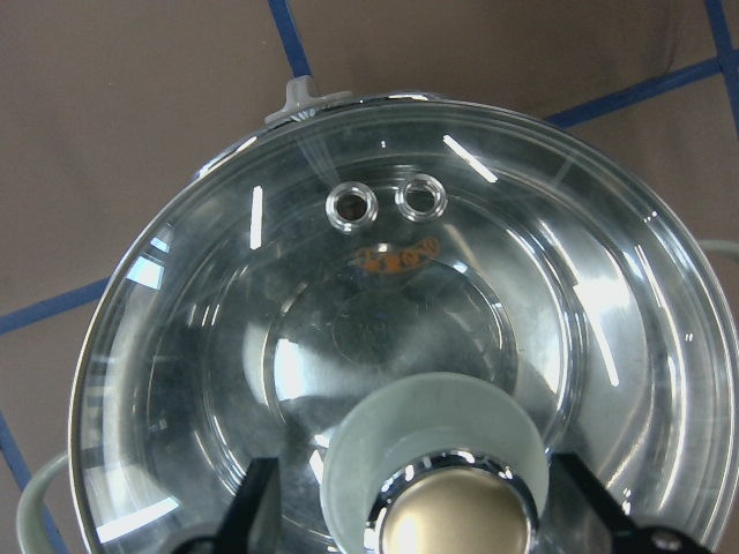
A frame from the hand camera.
Of the spot at pixel (241,511) and the spot at pixel (394,254), which sits deeper in the scene?
Answer:
the spot at pixel (394,254)
I'd like the distance from the camera to the spot at pixel (356,110).
Answer:
17.6 cm
How far is the spot at pixel (394,254) to the spot at pixel (708,104)?
Answer:
21.5 cm
Is the spot at pixel (479,365) more remote from the camera than the spot at pixel (283,154)?
Answer:
yes
Let me know the depth of the spot at pixel (1,247).
Answer:
30.0 cm
Work out how far the spot at pixel (241,511) is from the spot at pixel (1,247).
Answer:
26.5 cm
